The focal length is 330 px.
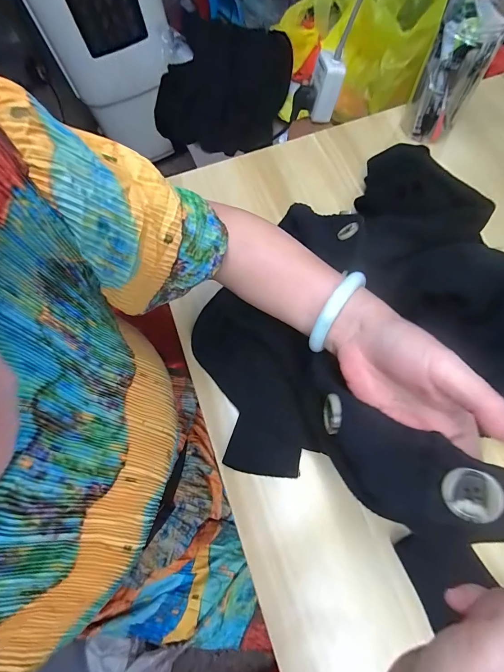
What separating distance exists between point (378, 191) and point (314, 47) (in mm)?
480

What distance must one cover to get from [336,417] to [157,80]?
121.8cm

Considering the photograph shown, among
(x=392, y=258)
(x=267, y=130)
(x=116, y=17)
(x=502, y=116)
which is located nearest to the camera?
(x=392, y=258)

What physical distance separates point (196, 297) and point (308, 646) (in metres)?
0.409

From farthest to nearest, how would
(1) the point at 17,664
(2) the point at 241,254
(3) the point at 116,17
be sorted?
(3) the point at 116,17 → (2) the point at 241,254 → (1) the point at 17,664

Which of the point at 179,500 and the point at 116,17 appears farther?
the point at 116,17

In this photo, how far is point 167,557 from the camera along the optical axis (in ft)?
1.286

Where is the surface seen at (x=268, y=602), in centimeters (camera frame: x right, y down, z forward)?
(1.8, 27.9, 34.5)

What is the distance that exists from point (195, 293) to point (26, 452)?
0.301 meters

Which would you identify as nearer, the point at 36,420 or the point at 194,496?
the point at 36,420

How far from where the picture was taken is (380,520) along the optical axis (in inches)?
14.37

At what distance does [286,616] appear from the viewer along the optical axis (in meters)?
0.340

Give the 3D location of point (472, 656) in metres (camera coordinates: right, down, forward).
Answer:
(0.087, 0.126, 0.127)

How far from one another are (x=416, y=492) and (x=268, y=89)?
85.8 centimetres

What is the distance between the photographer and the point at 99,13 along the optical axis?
931mm

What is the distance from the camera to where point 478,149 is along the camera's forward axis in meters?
0.520

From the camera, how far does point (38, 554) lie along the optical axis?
19.6cm

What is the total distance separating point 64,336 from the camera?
0.204 metres

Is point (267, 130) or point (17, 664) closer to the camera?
point (17, 664)

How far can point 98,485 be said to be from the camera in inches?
8.79

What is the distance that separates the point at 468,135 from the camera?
20.84 inches

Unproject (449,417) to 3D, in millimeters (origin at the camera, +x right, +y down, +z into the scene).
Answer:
(119, 49, 197)

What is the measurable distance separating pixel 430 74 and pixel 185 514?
665 millimetres
